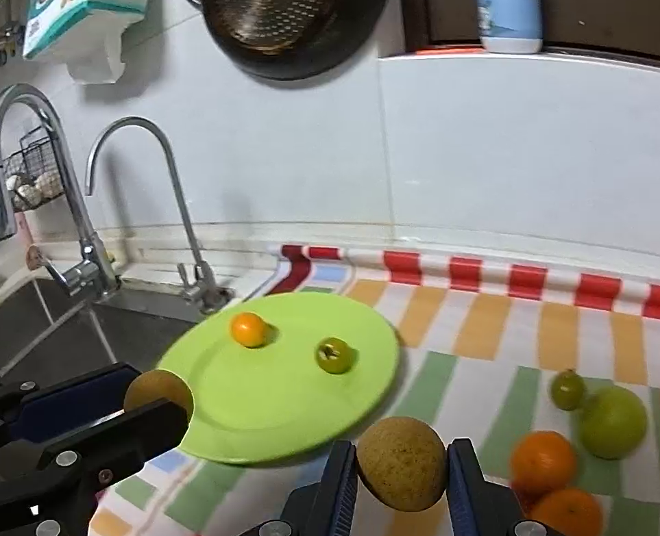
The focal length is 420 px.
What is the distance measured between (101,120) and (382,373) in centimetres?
64.6

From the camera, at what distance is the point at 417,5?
40.5 cm

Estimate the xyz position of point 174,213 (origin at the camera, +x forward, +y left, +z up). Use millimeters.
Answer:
(640, 249, 93)

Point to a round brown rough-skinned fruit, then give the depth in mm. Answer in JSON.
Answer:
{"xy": [402, 465], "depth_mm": 99}

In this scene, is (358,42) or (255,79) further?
(255,79)

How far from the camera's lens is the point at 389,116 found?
1.360 ft

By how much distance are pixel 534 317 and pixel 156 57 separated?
59.0cm

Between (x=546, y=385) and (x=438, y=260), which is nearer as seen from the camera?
(x=546, y=385)

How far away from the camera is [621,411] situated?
0.662 ft

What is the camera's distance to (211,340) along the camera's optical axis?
40.4cm

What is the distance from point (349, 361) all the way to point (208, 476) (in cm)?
14.7

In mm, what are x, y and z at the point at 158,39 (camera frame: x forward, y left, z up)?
(499, 250, 327)

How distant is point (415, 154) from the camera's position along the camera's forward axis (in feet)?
1.383

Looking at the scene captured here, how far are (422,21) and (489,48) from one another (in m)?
0.099

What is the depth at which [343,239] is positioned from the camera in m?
0.501

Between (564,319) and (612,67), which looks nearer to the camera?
(612,67)

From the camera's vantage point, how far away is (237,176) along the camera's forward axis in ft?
1.793

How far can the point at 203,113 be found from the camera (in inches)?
20.63
